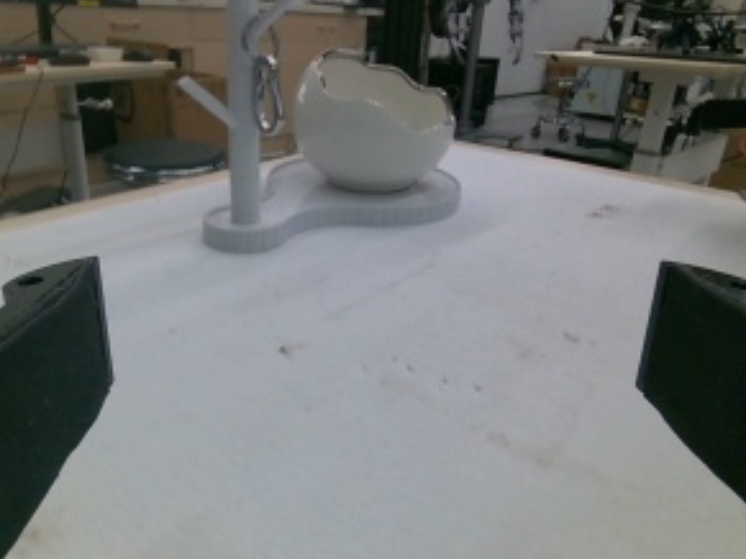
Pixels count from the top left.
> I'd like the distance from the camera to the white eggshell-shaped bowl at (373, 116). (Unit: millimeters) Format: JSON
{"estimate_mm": 404}
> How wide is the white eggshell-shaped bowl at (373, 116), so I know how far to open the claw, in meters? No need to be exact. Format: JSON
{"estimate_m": 0.12}
